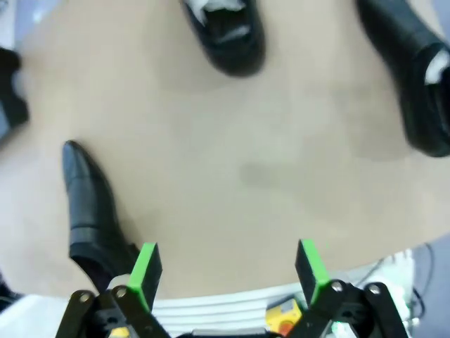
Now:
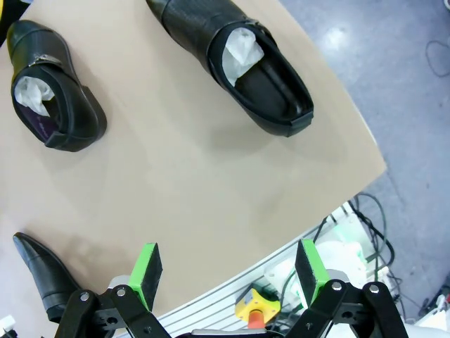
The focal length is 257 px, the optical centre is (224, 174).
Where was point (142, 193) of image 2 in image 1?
[265, 152]
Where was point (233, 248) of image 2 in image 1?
[327, 248]
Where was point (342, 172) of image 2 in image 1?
[441, 211]
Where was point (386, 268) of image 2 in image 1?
[416, 319]
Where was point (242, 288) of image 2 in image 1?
[278, 296]
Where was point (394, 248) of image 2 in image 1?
hidden
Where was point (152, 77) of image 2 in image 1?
[329, 43]
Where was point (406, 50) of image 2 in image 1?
out of view
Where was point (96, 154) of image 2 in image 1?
[231, 89]
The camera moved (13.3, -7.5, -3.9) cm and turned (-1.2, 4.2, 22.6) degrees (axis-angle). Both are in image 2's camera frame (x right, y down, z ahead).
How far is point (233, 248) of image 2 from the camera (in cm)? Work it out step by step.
In image 1: (327, 248)
Lens distortion: too large to triangulate
Depth by eye: about 38.0 cm
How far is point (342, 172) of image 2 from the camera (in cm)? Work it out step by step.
In image 1: (441, 211)
Lens distortion: too large to triangulate
Depth by eye: about 34.5 cm
